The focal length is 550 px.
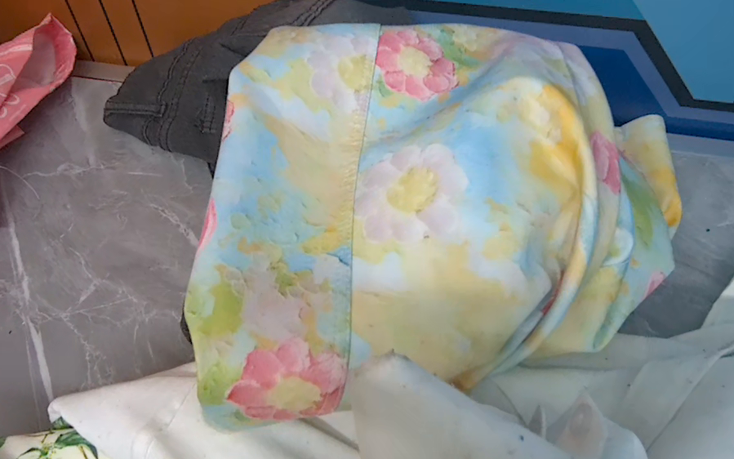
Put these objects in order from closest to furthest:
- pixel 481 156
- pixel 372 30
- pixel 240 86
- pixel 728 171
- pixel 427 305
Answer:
pixel 427 305
pixel 481 156
pixel 240 86
pixel 372 30
pixel 728 171

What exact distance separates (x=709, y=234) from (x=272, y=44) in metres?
0.325

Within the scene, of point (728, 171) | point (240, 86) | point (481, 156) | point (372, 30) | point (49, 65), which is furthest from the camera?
point (49, 65)

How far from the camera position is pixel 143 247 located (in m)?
0.401

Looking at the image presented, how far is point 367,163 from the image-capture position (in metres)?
0.259

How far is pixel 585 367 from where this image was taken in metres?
0.297

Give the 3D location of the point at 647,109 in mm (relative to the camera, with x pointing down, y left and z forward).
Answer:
(-95, -235, 466)

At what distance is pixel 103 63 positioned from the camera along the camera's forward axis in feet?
1.773

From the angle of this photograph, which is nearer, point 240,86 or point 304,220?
point 304,220

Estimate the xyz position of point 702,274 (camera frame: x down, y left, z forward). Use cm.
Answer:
(2.8, -22.5, 37.7)

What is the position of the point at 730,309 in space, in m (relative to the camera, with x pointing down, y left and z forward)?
(0.045, -0.221, 0.344)

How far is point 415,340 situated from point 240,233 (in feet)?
0.269

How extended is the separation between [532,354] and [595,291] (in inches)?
1.64

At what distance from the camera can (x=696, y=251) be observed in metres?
0.388

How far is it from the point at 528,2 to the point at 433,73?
17.2cm

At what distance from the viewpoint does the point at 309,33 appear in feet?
0.972

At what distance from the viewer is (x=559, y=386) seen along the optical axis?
10.90 inches

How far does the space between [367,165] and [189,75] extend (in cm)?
24.6

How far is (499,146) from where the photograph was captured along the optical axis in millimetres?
247

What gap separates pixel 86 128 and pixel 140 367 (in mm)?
225

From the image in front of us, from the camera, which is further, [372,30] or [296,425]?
[372,30]

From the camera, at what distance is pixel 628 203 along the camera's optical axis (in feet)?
0.911

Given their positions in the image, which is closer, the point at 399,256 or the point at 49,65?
the point at 399,256
